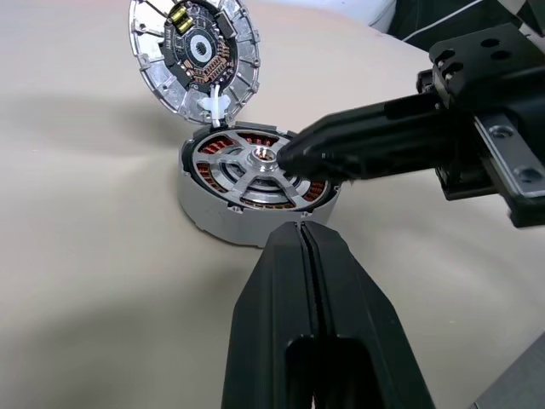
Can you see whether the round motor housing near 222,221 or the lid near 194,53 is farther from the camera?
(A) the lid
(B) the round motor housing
A
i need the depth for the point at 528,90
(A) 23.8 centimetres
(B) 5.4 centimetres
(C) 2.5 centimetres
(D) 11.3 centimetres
D
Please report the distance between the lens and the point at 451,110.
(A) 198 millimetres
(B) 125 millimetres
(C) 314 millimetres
B
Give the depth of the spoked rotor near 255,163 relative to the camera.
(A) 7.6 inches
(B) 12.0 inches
A
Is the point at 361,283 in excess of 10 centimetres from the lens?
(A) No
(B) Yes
A
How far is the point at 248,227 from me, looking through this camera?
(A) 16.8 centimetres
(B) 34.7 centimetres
A
